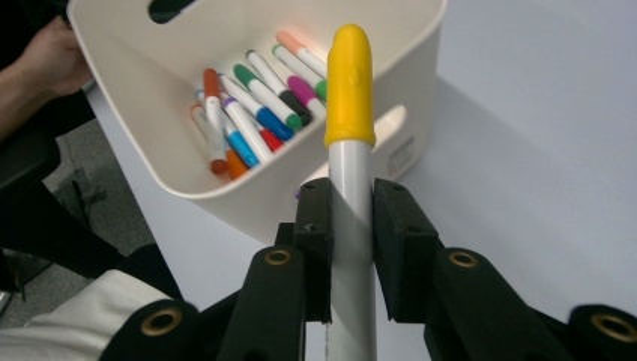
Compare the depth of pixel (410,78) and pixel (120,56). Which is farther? Probably pixel (120,56).
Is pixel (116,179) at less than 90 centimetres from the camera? No
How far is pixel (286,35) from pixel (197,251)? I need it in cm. The distance is about 25.2 centimetres.
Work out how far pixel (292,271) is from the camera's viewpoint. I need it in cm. Approximately 6.4 centimetres.
